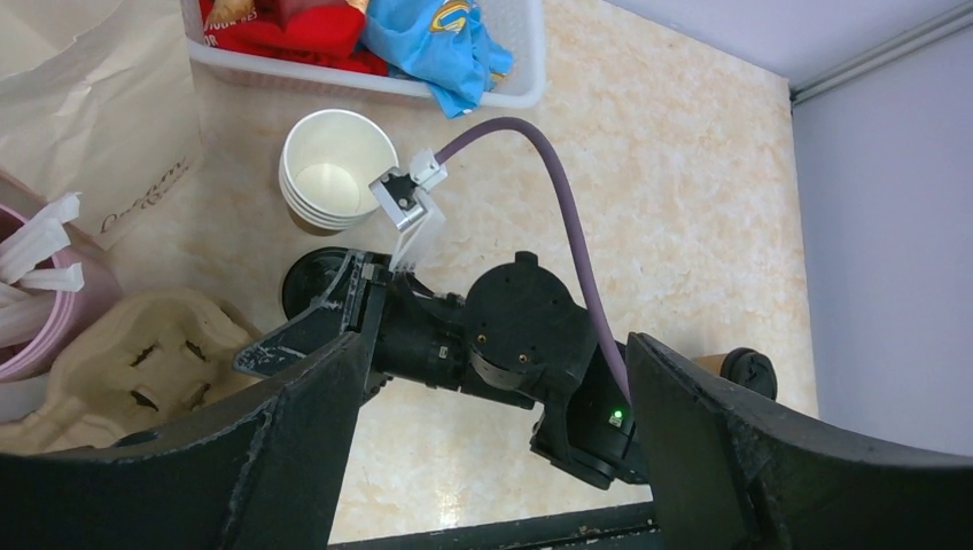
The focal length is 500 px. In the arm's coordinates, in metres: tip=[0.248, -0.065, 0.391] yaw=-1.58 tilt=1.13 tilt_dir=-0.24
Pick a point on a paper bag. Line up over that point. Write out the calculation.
Paper bag: pixel (92, 103)
Going straight down, the gripper lands at: (321, 366)
Gap right in the image ≈ -0.153 m
Gap up in the image ≈ 0.129 m
Image right, in the arm's axes = (cos(yaw), sin(yaw)) = (cos(-1.58), sin(-1.58)) = (-0.009, -1.000)
Image up, in the arm's axes = (-sin(yaw), cos(yaw)) = (1.000, -0.009)
Move = gap right · image right + gap up · image up = -0.153 · (-0.009, -1.000) + 0.129 · (1.000, -0.009) = (0.130, 0.152) m
Goal = tip + move = (0.248, -0.065) + (0.130, 0.152) = (0.378, 0.087) m
Length of the move = √(0.130² + 0.152²) = 0.200 m
Lined up before moving (within 0.02 m)? 0.200 ≥ 0.02, so no
